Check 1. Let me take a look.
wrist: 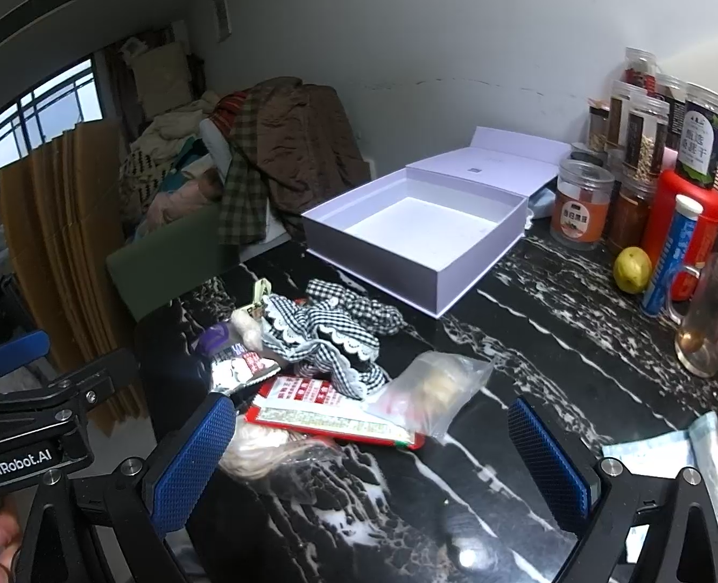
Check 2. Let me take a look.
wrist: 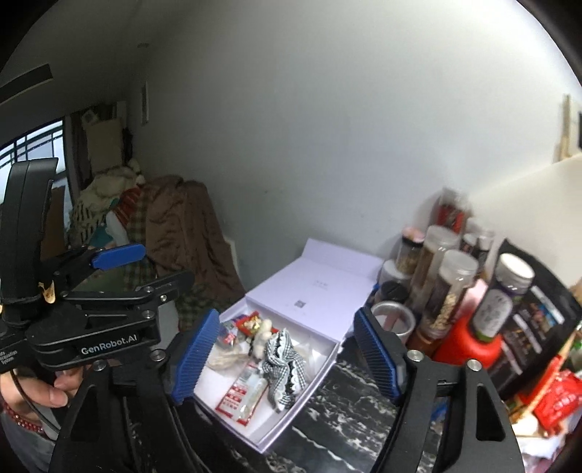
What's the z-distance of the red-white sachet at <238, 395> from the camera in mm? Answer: 306 millimeters
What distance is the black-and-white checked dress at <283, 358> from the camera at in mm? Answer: 299 millimeters
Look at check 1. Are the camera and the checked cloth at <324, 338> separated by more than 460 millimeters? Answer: Nope
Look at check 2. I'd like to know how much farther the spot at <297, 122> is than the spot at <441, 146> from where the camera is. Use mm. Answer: 214 millimeters
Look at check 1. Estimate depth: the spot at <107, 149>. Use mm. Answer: 866 millimeters
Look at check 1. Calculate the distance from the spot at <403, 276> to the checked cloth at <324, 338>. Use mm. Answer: 121 millimeters
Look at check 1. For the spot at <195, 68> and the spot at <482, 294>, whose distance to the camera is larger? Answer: The spot at <195, 68>
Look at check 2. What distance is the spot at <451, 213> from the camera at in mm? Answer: 334 millimeters
